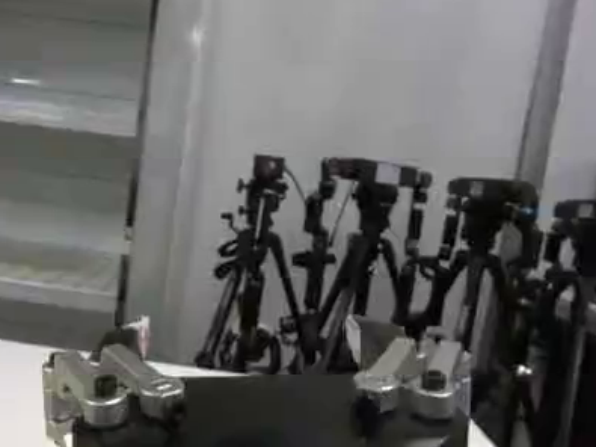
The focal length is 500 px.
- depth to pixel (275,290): 1.5 m.
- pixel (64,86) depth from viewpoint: 1.3 m.
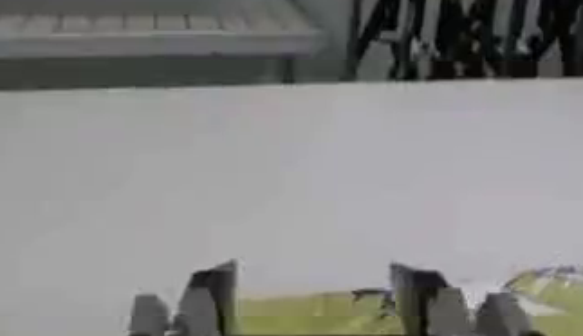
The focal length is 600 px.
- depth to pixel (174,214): 0.4 m.
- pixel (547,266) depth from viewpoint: 0.4 m.
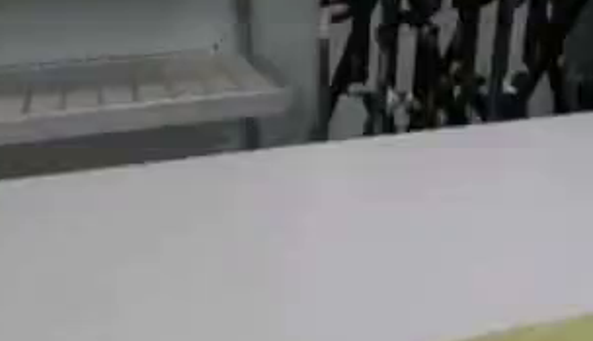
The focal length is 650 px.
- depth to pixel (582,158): 0.6 m.
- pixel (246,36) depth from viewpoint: 1.3 m.
